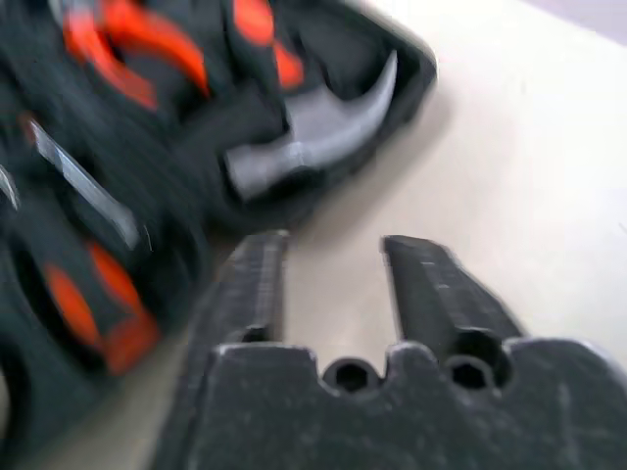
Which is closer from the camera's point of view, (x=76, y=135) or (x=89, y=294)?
(x=89, y=294)

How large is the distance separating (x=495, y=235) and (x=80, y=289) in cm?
17.3

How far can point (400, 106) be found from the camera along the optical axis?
0.194m

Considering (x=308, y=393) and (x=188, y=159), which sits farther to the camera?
(x=188, y=159)

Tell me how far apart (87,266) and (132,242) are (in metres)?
0.019

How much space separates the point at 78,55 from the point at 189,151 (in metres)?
0.093

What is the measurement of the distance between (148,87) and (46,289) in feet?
0.353

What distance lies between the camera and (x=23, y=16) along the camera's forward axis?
214 millimetres

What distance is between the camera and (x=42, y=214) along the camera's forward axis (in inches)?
6.43

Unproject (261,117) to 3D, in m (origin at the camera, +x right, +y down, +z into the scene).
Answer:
(-0.024, -0.055, 0.186)

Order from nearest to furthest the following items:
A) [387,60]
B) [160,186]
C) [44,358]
[44,358]
[160,186]
[387,60]

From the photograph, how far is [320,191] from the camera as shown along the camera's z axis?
0.178 meters

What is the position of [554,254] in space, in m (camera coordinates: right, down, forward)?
(0.106, 0.009, 0.171)

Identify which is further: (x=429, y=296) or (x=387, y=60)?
(x=387, y=60)

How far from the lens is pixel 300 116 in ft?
0.621

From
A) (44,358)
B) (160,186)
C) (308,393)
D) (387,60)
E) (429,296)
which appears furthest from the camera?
(387,60)

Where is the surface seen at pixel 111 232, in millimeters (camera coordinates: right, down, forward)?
(-82, 0, 160)

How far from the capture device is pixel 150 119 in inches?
7.33

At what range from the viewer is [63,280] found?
146 mm

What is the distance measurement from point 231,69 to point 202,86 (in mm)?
18

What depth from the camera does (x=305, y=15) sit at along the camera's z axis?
0.217 m

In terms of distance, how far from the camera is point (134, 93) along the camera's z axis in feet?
0.631

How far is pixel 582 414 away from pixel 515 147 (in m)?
0.176
